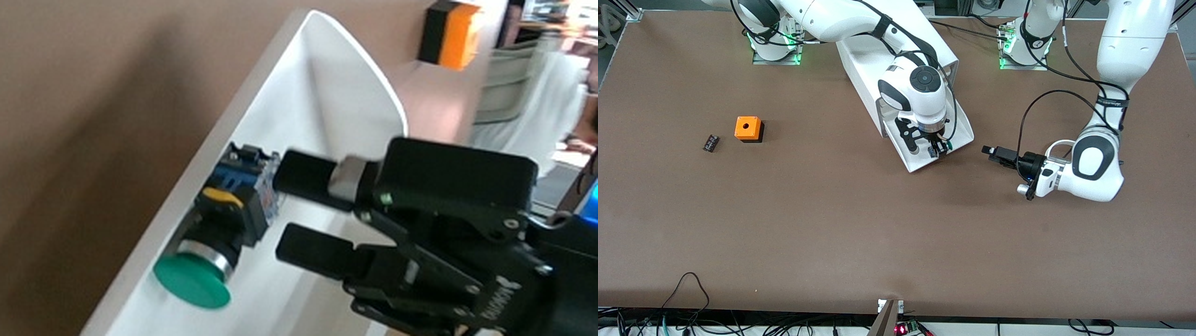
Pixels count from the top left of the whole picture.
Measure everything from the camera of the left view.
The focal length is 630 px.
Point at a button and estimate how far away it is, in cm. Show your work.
Pixel: (213, 243)
Edges: (183, 300), (261, 147)
Apparent size = √((261 − 183)² + (300 − 147)²) = 172 px
Real size ≈ 8.4 cm
Depth = focal length × real size / apparent size = 630 × 8.4 / 172 = 30.8 cm
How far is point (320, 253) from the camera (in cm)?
36.9
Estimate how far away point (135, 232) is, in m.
0.411
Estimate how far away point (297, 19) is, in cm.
34.0
